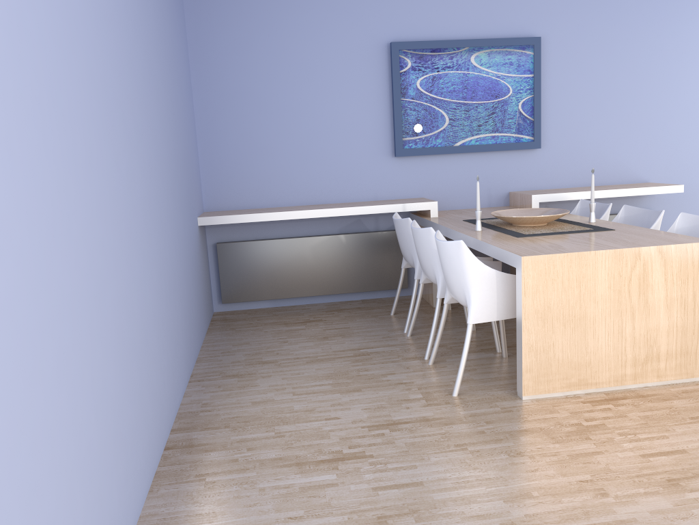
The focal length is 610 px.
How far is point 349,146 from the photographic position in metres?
4.98

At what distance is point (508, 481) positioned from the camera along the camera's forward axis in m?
2.27

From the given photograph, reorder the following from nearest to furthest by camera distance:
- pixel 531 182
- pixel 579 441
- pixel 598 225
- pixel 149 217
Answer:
pixel 579 441, pixel 149 217, pixel 598 225, pixel 531 182

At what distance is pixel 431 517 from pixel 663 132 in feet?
14.9

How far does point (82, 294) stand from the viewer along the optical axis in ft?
5.71

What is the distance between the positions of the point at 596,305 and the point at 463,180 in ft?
7.87

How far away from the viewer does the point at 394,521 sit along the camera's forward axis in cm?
206

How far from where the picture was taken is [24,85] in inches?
56.6

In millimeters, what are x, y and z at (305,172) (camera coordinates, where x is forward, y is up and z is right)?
(4976, 738, -362)

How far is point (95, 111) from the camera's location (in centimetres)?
202

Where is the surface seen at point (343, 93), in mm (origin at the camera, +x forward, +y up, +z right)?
(4906, 1369, -53)

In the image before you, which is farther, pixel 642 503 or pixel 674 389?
pixel 674 389

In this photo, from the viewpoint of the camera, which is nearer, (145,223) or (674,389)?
(145,223)

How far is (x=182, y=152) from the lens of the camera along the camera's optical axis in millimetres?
3973

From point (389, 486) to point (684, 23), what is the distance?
490cm

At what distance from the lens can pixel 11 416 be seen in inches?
48.8

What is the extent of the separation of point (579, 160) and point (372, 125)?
1.84m

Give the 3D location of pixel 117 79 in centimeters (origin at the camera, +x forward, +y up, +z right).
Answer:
(236, 71, -90)

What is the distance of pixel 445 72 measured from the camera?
492 cm

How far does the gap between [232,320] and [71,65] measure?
3142mm

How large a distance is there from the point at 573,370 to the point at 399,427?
3.06ft

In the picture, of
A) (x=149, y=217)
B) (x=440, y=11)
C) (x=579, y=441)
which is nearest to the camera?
(x=579, y=441)

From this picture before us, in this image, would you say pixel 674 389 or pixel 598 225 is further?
pixel 598 225
